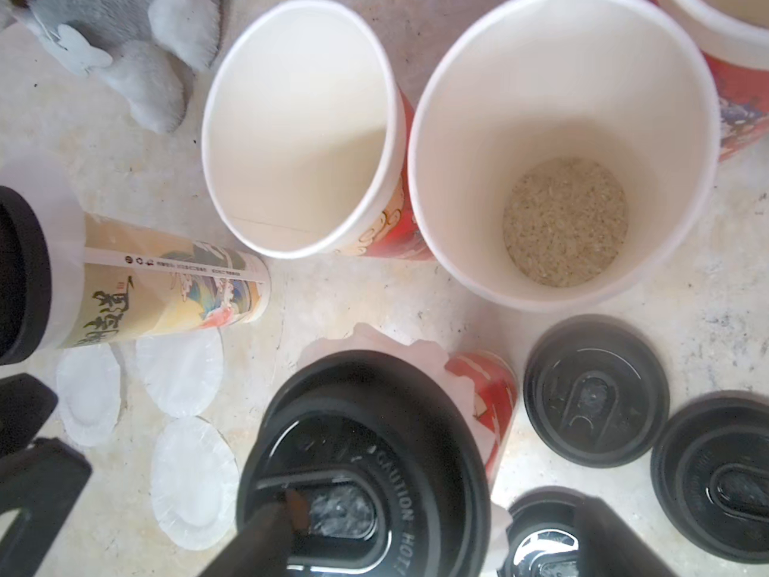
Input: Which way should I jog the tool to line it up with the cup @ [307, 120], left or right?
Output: I'd say left.
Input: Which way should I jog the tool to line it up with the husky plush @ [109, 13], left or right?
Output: I'd say left.
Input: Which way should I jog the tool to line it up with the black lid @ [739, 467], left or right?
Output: I'd say right.
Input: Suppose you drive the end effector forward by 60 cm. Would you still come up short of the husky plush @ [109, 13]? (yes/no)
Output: no
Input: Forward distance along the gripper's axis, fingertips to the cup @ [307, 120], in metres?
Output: Approximately 0.153 m.
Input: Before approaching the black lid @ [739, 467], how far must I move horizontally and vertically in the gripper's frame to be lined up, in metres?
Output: The sideways and vertical offset from the gripper's axis to the black lid @ [739, 467] is 0.176 m right and 0.090 m down.
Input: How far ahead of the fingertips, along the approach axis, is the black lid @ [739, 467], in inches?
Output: 4.1 in in the pointing direction.
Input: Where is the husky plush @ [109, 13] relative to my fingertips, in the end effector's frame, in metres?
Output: Shift 0.258 m left, 0.142 m up and 0.317 m forward.
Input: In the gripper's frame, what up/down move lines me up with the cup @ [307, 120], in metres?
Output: For the arm to point straight at the cup @ [307, 120], its up/down shift in the gripper's frame is 0.078 m up.
